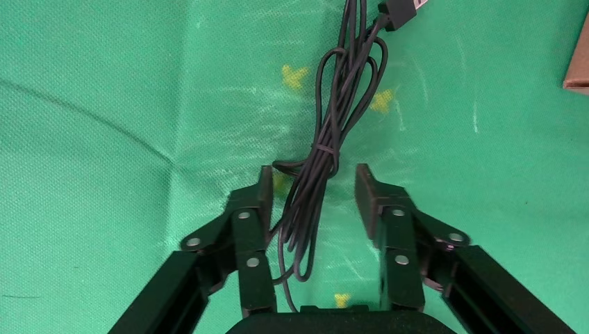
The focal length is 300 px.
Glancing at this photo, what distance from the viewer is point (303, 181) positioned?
0.165m

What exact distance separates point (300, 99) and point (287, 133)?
0.020 metres

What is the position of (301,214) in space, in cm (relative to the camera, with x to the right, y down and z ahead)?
(0.3, 2.5, 17.1)

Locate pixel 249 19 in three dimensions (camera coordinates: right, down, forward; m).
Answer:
(-0.023, -0.075, 0.151)

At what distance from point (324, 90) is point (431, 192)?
0.320ft

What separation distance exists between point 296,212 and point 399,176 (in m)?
0.069

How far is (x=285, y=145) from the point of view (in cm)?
17.2

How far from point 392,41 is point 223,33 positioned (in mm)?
90

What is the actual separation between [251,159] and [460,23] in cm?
14.1

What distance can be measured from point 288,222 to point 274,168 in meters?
0.031

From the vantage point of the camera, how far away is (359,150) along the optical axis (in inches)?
7.02

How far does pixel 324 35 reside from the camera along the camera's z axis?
16.2 centimetres

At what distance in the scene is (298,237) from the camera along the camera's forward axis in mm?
177

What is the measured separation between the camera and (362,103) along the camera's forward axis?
163 millimetres

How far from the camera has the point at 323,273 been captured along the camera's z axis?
0.200 m

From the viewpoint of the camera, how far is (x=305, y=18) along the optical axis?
0.156 meters

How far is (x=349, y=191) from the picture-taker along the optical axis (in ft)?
0.613

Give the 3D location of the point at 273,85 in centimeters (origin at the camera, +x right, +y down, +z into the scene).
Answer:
(-1.2, -4.5, 16.2)
